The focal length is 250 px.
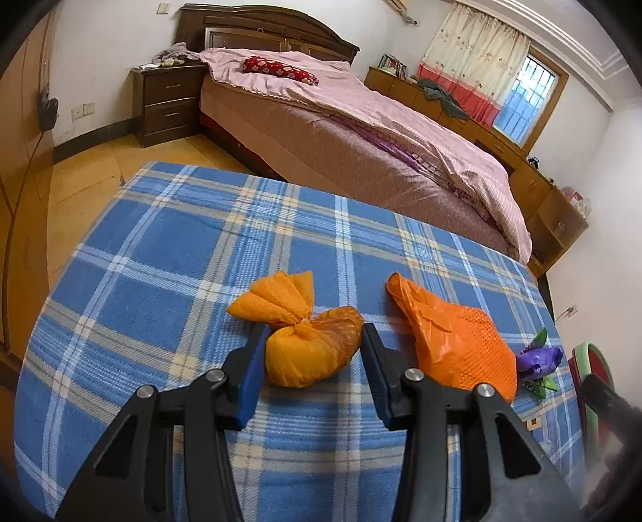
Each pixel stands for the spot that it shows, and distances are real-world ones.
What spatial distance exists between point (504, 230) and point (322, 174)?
2.232 feet

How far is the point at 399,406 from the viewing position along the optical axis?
6.7 centimetres

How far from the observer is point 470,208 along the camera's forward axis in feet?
2.177

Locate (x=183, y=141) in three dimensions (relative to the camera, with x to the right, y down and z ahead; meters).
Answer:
(-0.855, -0.790, 1.257)

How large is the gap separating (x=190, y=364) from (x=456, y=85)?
11.977 ft

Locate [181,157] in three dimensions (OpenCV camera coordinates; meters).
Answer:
(-0.770, -0.610, 1.144)

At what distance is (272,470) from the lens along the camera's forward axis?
0.081 m

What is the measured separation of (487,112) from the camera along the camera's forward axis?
2074 mm

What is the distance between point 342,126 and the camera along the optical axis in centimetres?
80.7

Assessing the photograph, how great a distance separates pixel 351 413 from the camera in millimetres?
110

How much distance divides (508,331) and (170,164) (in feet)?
1.250

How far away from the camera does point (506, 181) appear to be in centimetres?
116.5

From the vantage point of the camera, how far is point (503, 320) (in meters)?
0.199

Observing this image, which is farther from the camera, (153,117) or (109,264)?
(153,117)

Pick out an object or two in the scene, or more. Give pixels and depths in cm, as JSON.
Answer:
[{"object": "blue plaid table", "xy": [161, 281], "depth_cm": 12.4}, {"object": "flat orange plastic bag", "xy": [458, 341], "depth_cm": 13.7}, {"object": "dark nightstand", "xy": [169, 105], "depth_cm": 103.4}, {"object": "knotted orange bag", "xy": [311, 345], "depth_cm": 10.3}]

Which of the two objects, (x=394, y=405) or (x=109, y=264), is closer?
(x=394, y=405)

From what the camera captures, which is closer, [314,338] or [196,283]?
[314,338]

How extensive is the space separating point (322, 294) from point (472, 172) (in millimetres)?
754
